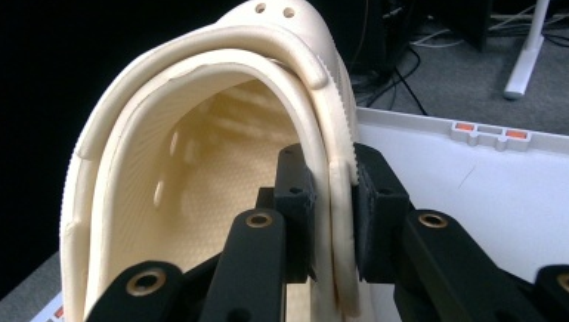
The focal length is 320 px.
range to pixel (346, 155) - 3.5 inches
nearer to lens (pixel (56, 101) / pixel (328, 244)) - Pixel (328, 244)
line length pixel (328, 244) to pixel (325, 293) - 0.5 inches
farther one between pixel (272, 71) and pixel (77, 92) - Pixel (77, 92)
depth margin pixel (441, 191) over pixel (325, 293) - 3.4 inches
Distance (pixel (77, 92), pixel (56, 101)) - 2.4 inches
pixel (346, 155) to pixel (441, 191) dist - 4.3 inches
